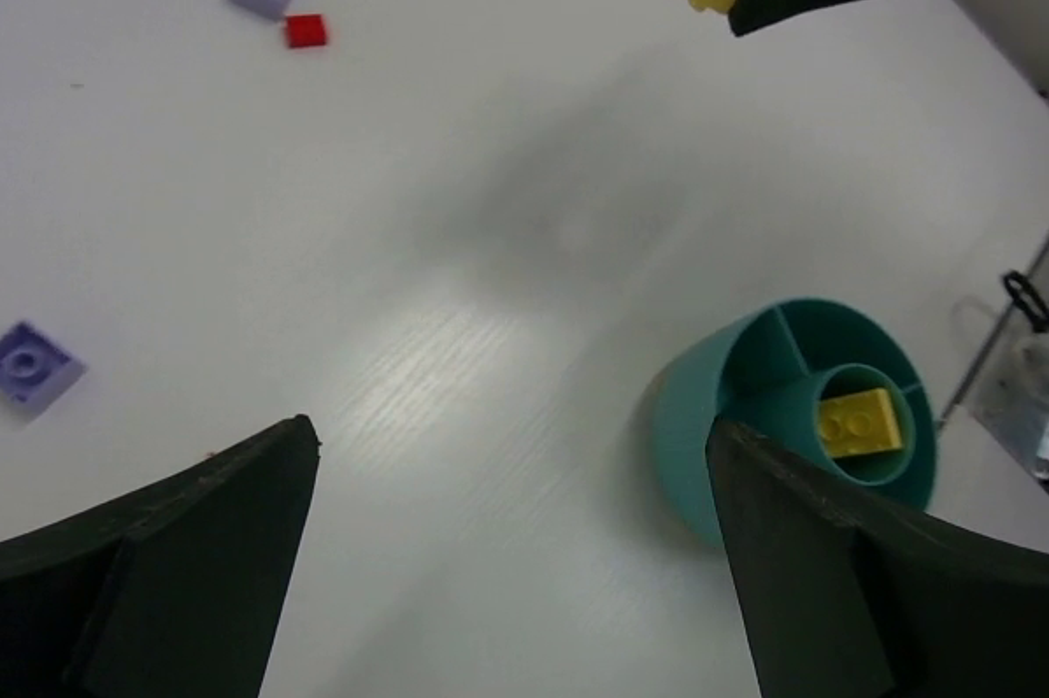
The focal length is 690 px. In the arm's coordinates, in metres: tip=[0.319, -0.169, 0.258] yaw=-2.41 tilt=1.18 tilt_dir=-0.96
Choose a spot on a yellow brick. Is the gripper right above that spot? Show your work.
Yellow brick: pixel (858, 425)
Where the gripper would land: (397, 510)
Offset right in the picture ≈ 0.230 m
Offset up in the picture ≈ 0.041 m
Picture right, in the arm's axes = (cos(yaw), sin(yaw)) = (cos(-2.41), sin(-2.41)) = (-0.744, -0.668)
Picture up, in the arm's axes = (-sin(yaw), cos(yaw)) = (0.668, -0.744)
Move = offset right * picture right + offset up * picture up = 0.230 * (-0.744, -0.668) + 0.041 * (0.668, -0.744) = (-0.144, -0.184) m
New position = tip + move = (0.319, -0.169) + (-0.144, -0.184) = (0.175, -0.353) m
Distance to move = sqrt((-0.144)^2 + (-0.184)^2) = 0.234 m
Lined up (within 0.02 m)? 0.234 >= 0.02, so no
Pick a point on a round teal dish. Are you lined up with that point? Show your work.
Round teal dish: pixel (762, 355)
Where the gripper would land: (397, 510)
Offset right in the picture ≈ 0.196 m
Offset up in the picture ≈ 0.086 m
Picture right, in the arm's axes = (cos(yaw), sin(yaw)) = (cos(-2.41), sin(-2.41)) = (-0.744, -0.668)
Picture up, in the arm's axes = (-sin(yaw), cos(yaw)) = (0.668, -0.744)
Move = offset right * picture right + offset up * picture up = 0.196 * (-0.744, -0.668) + 0.086 * (0.668, -0.744) = (-0.088, -0.195) m
New position = tip + move = (0.319, -0.169) + (-0.088, -0.195) = (0.231, -0.364) m
Distance to move = sqrt((-0.088)^2 + (-0.195)^2) = 0.214 m
Lined up (within 0.02 m)? 0.214 >= 0.02, so no
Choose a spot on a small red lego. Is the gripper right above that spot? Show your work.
Small red lego: pixel (306, 30)
Where the gripper would land: (397, 510)
Offset right in the picture ≈ -0.073 m
Offset up in the picture ≈ 0.285 m
Picture right, in the arm's axes = (cos(yaw), sin(yaw)) = (cos(-2.41), sin(-2.41)) = (-0.744, -0.668)
Picture up, in the arm's axes = (-sin(yaw), cos(yaw)) = (0.668, -0.744)
Move = offset right * picture right + offset up * picture up = -0.073 * (-0.744, -0.668) + 0.285 * (0.668, -0.744) = (0.245, -0.163) m
New position = tip + move = (0.319, -0.169) + (0.245, -0.163) = (0.564, -0.332) m
Distance to move = sqrt(0.245^2 + (-0.163)^2) = 0.294 m
Lined up (within 0.02 m)? 0.294 >= 0.02, so no
